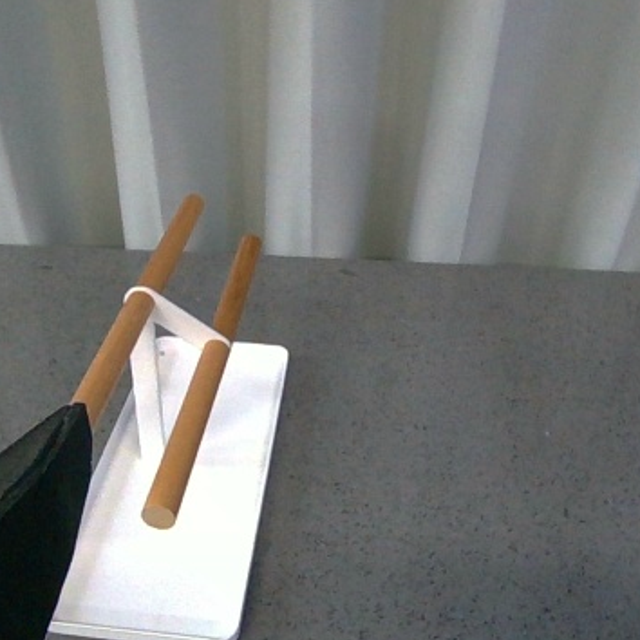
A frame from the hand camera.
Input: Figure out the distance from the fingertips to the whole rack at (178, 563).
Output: Around 339 millimeters to the whole rack at (178, 563).
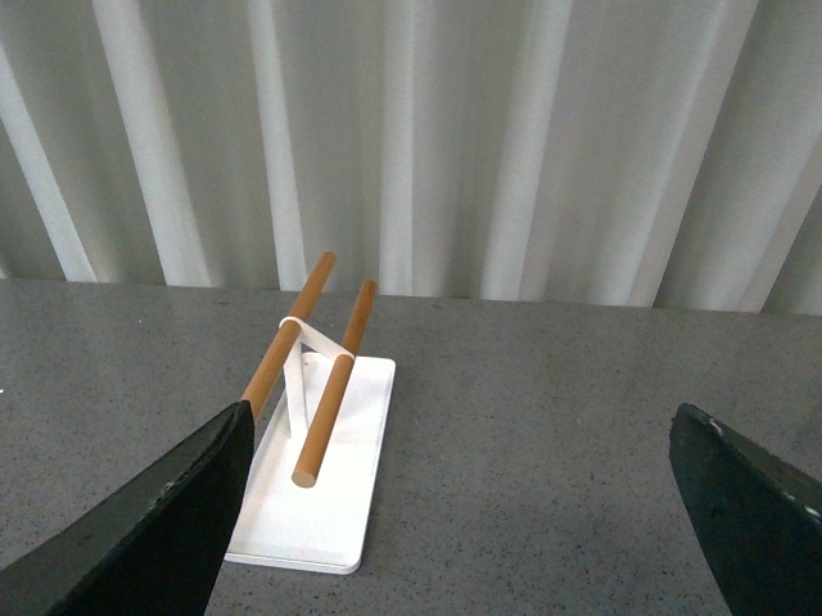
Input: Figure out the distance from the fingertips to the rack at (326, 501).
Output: Around 346 millimeters to the rack at (326, 501).
